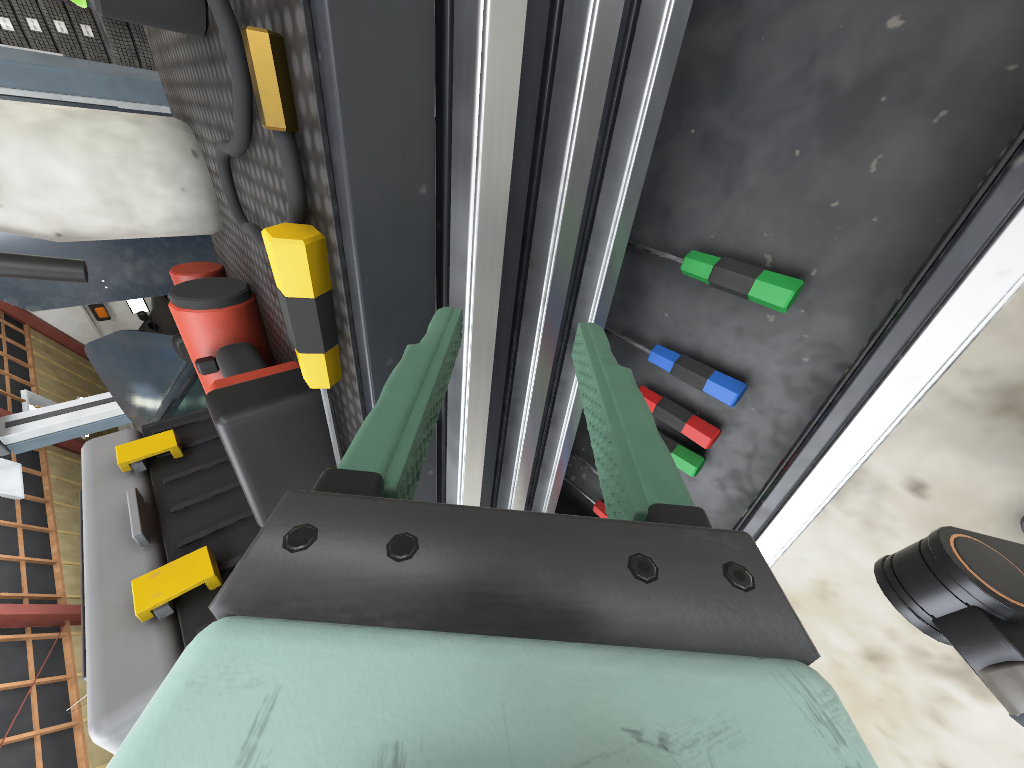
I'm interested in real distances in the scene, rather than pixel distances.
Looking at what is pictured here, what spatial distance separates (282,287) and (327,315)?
0.03 m

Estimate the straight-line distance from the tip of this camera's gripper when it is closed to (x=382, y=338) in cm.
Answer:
9.7

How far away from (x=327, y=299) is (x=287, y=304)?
0.02 meters

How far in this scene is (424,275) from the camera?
0.723 feet

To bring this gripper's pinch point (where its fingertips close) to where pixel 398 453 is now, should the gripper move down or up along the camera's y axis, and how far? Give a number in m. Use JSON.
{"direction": "down", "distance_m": 0.040}

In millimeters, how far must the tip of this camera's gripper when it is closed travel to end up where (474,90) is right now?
114

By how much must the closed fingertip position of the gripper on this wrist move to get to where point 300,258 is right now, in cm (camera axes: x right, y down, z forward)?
(-11.1, -4.1, 2.2)

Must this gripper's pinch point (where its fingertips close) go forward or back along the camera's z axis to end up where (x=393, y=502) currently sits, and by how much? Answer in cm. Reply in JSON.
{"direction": "back", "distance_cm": 10.5}

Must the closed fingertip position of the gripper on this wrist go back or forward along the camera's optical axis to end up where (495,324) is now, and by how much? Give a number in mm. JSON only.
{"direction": "forward", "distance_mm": 81}

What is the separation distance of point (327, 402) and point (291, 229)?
0.389 feet

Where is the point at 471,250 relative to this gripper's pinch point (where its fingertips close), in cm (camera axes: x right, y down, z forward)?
(-2.6, -5.2, 4.3)

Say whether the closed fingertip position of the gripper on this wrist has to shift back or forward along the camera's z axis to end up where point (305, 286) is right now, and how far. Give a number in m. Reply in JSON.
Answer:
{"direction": "forward", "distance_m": 0.032}

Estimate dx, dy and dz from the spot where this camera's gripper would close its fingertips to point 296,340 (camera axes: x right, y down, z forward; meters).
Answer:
(-0.130, -0.002, 0.050)

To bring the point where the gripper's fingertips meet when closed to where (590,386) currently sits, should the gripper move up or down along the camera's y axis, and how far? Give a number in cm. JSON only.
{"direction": "down", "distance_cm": 2.4}

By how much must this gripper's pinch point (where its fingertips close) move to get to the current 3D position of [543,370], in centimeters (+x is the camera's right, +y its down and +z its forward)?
(2.4, 1.2, 15.0)

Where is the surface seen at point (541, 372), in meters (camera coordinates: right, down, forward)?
(0.025, -0.010, 0.315)

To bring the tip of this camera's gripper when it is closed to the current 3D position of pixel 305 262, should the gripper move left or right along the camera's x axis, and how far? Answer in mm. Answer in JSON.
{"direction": "left", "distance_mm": 109}

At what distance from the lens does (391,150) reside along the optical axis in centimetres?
17.6

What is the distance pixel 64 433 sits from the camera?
350.6 centimetres

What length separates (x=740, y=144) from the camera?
32.0 cm
